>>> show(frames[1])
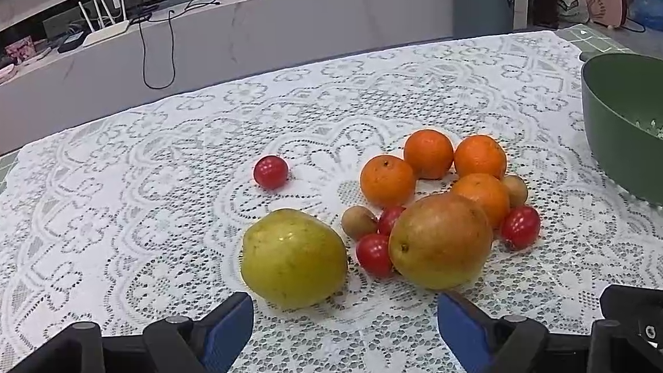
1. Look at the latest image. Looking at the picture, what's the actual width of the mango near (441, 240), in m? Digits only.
0.064
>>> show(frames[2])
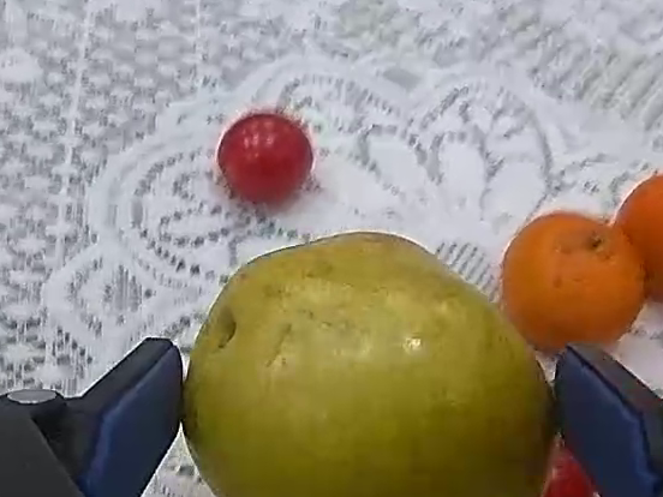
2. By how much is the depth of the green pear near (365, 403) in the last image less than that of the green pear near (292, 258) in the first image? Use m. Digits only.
0.133
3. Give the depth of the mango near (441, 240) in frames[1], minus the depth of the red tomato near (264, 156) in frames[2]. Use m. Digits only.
-0.040
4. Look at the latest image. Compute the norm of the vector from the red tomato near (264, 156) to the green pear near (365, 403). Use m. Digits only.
0.173
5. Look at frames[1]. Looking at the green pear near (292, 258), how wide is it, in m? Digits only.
0.067
